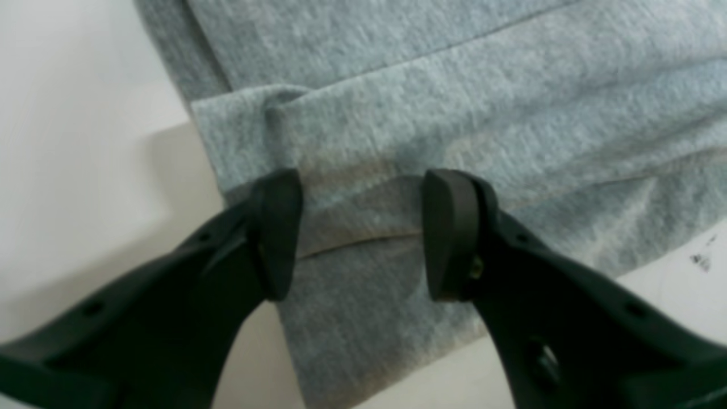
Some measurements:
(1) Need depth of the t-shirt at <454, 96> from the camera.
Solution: 4.4 in
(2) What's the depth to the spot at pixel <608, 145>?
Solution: 4.9 in
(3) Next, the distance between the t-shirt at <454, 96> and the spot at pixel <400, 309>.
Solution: 3.2 in
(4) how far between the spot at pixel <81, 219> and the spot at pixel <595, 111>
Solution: 8.1 in
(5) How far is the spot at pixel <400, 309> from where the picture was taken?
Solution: 4.6 in
